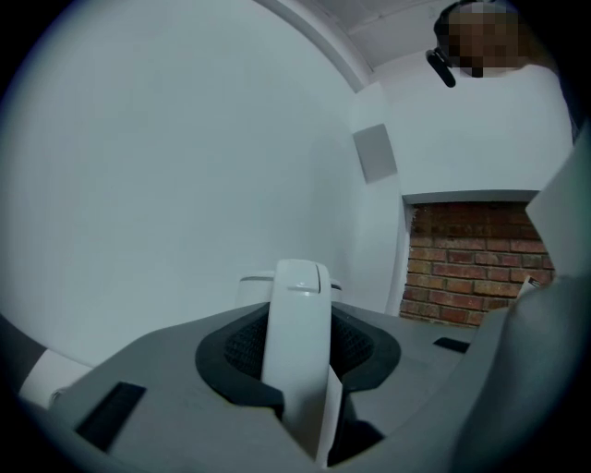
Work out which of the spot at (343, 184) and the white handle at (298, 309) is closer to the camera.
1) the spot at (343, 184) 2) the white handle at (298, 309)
2)
